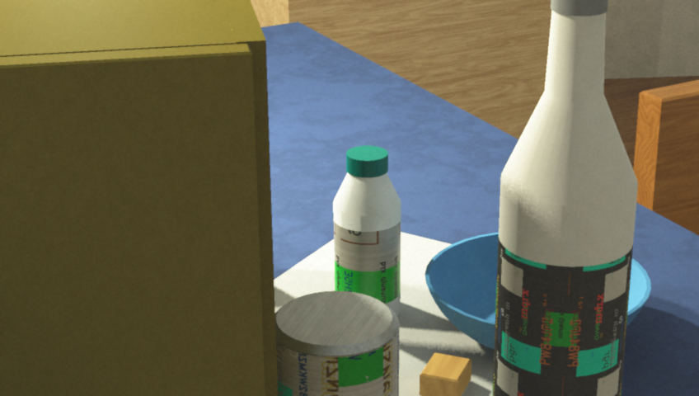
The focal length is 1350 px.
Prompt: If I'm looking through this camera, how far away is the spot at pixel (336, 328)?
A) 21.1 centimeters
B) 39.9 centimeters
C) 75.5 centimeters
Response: C

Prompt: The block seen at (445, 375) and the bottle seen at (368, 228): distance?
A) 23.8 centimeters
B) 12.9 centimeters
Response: B

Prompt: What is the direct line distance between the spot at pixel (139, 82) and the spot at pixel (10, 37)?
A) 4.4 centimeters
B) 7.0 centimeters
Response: B

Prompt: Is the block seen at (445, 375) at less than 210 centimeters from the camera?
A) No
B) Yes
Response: B

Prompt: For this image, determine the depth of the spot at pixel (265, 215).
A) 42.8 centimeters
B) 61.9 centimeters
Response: B

